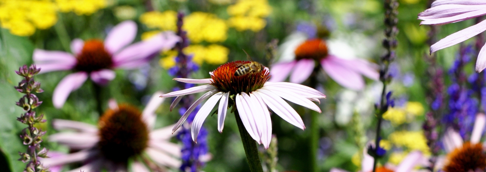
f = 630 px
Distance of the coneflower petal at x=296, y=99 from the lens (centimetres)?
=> 30.4
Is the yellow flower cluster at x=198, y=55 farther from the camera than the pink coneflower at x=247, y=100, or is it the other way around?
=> yellow flower cluster
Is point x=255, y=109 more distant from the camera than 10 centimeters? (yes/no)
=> yes
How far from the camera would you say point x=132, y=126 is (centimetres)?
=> 45.2
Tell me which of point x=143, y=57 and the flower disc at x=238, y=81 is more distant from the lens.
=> point x=143, y=57
